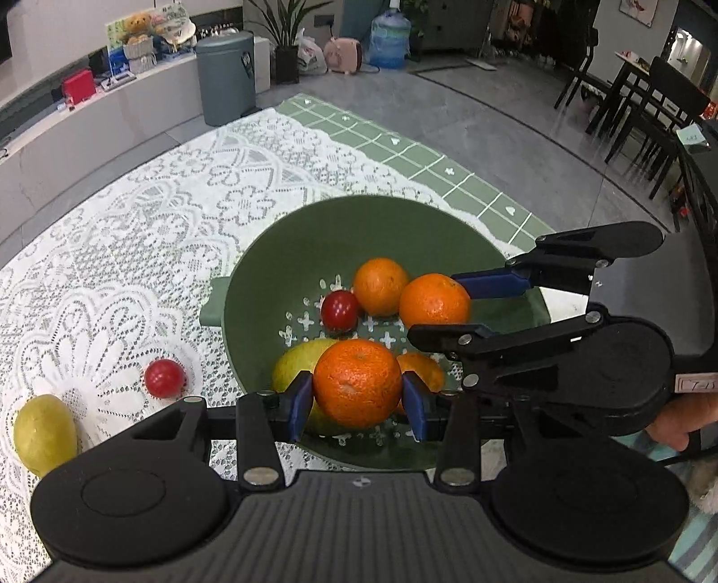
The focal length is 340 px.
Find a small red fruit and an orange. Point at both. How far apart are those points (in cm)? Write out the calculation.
Small red fruit: pixel (340, 308), depth: about 25.3 cm
Orange: pixel (357, 375), depth: about 13.5 cm
Difference across the image: about 2.8 cm
Depth difference = 25.3 - 13.5 = 11.8 cm
Straight-line distance = sqrt(difference across the image^2 + depth difference^2) = sqrt(2.8^2 + 11.8^2) = 12.1 cm
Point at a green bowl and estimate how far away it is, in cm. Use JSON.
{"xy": [265, 308], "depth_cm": 23.1}
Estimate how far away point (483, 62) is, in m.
2.470
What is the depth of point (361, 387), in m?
0.133
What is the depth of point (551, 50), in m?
3.040
